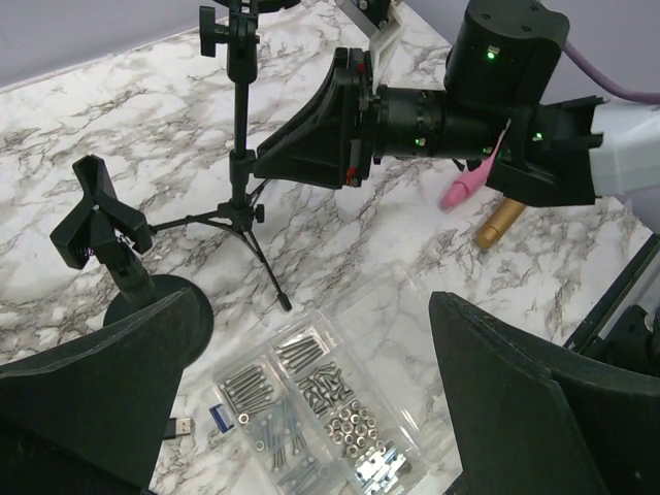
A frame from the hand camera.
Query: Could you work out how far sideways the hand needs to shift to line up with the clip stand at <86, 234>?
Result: 141 mm to the left
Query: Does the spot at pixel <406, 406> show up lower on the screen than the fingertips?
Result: yes
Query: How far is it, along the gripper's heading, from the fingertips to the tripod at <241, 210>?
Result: 211 mm
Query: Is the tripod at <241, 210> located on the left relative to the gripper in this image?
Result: yes
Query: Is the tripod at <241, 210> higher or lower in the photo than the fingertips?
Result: higher
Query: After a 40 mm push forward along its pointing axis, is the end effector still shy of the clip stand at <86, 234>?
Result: yes
